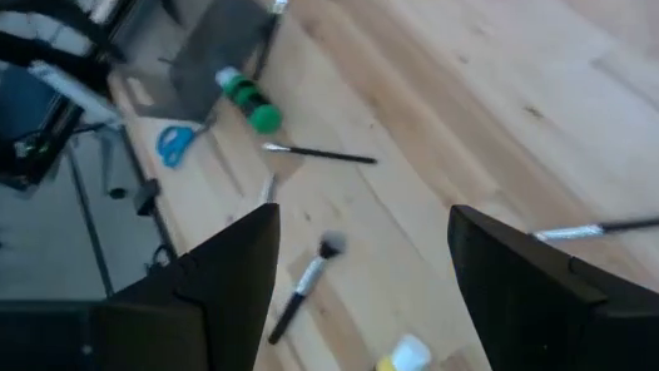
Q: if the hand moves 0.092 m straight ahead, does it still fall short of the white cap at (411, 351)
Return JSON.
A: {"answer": true}
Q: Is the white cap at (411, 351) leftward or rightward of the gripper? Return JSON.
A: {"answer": "right"}
